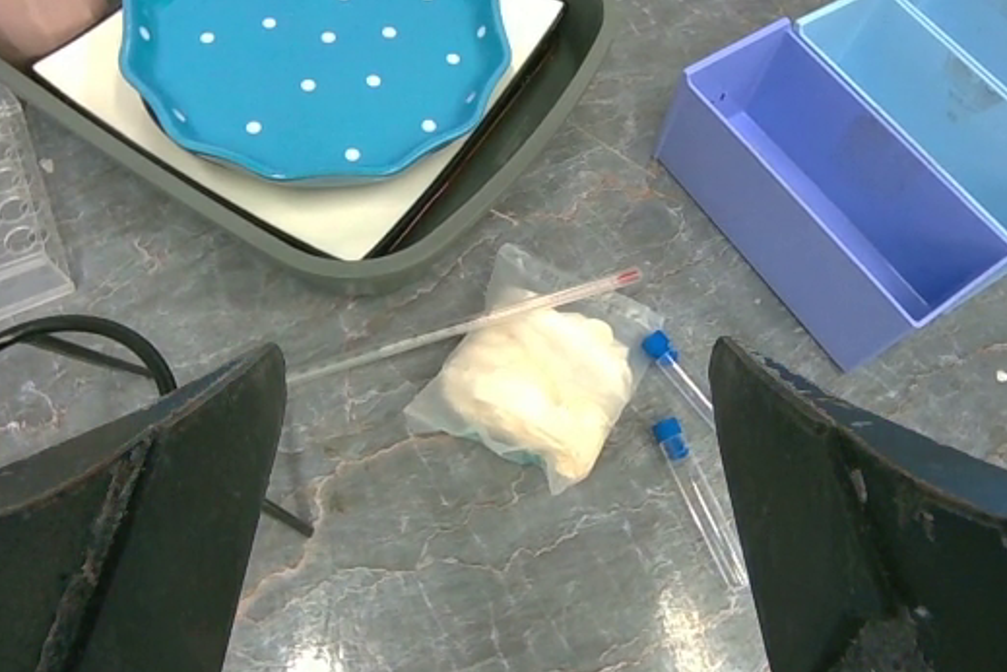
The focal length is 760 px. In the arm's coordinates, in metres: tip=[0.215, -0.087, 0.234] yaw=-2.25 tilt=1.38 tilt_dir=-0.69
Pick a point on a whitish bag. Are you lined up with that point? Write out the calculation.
Whitish bag: pixel (524, 381)
Going straight down, the gripper lands at: (466, 545)
Offset right in the picture ~ 0.025 m
Offset up in the picture ~ 0.068 m
Picture right, in the arm's axes = (cos(yaw), sin(yaw)) = (cos(-2.25), sin(-2.25)) = (-0.628, -0.778)
Picture up, in the arm's axes = (-sin(yaw), cos(yaw)) = (0.778, -0.628)
Move = offset right * picture right + offset up * picture up = 0.025 * (-0.628, -0.778) + 0.068 * (0.778, -0.628) = (0.037, -0.062) m
Goal = tip + move = (0.215, -0.087) + (0.037, -0.062) = (0.252, -0.149) m
Length of the move = sqrt(0.037**2 + (-0.062)**2) = 0.072 m
Lined up (within 0.02 m)? 0.072 >= 0.02, so no
